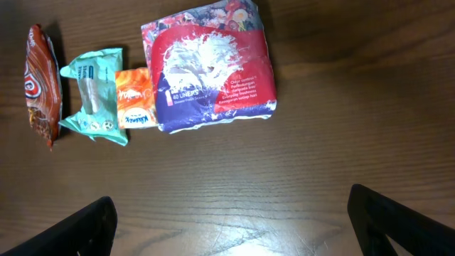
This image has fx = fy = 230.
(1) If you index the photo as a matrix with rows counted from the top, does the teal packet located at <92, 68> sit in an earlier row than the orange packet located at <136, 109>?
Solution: yes
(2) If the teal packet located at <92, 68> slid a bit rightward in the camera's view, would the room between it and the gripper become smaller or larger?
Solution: smaller
